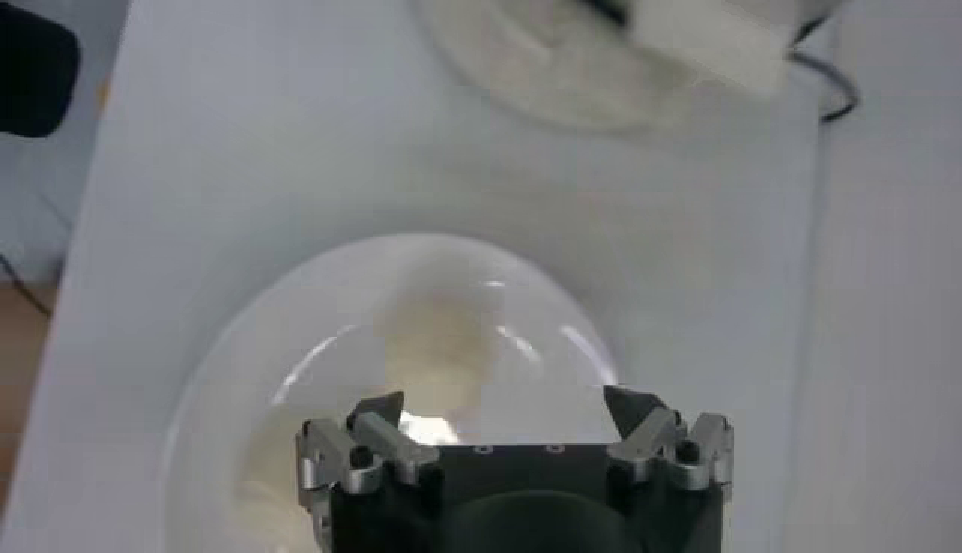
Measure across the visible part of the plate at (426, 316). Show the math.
True size ≈ 29.3 cm
Opposite edges: (166, 459), (578, 306)
Size in the image = √((578 - 166)² + (459 - 306)²) = 439 px
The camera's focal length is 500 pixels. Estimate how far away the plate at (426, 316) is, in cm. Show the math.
Distance from the camera = focal length · true size / size in the image = 500 · 29.3 / 439 = 33.4 cm
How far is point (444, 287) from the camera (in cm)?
35.6
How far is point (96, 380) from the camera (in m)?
0.300
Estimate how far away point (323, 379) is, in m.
0.337
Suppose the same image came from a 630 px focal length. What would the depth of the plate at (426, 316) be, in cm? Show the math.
Distance from the camera = focal length · true size / size in the image = 630 · 29.3 / 439 = 42.0 cm
